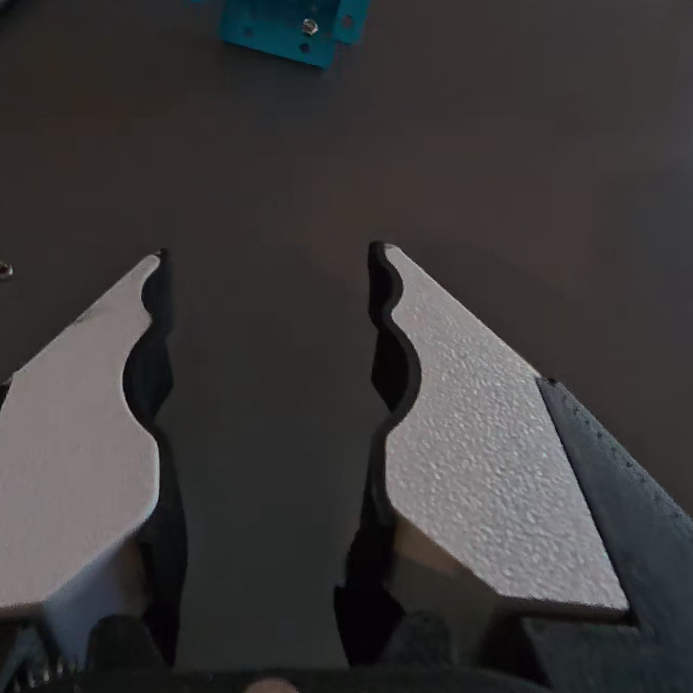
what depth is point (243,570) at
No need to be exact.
approximately 6 inches
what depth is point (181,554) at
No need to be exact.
approximately 6 inches
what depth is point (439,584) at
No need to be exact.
approximately 3 inches
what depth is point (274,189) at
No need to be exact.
approximately 7 inches
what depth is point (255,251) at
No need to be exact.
approximately 7 inches
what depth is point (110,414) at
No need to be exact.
approximately 3 inches
